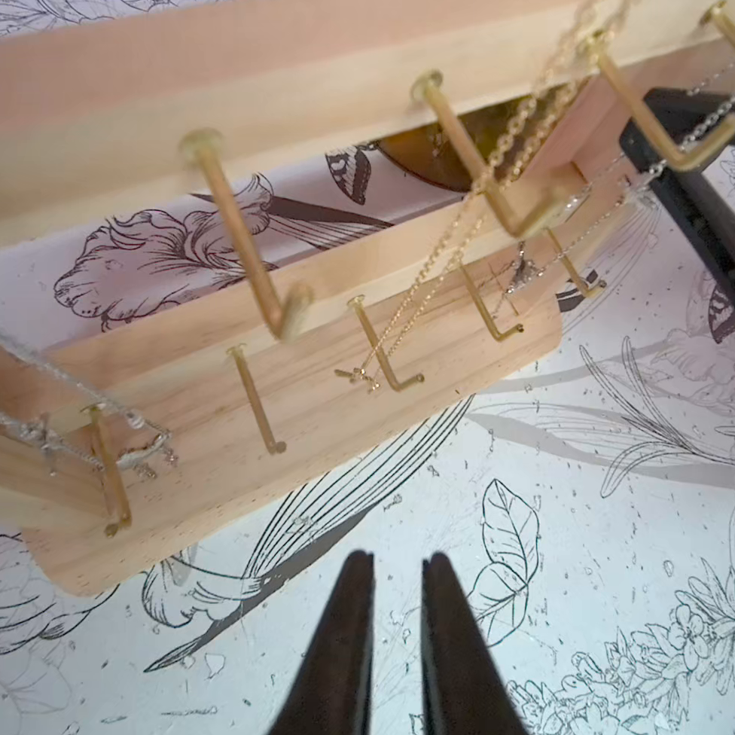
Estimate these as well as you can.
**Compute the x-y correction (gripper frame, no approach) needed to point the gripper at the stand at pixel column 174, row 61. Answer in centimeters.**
It's 3.1 centimeters left and 8.3 centimeters up.

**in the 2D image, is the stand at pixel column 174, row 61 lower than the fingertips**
No.

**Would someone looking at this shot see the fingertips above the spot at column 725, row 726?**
Yes.

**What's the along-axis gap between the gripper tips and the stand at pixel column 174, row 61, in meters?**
0.012 meters in the pointing direction.

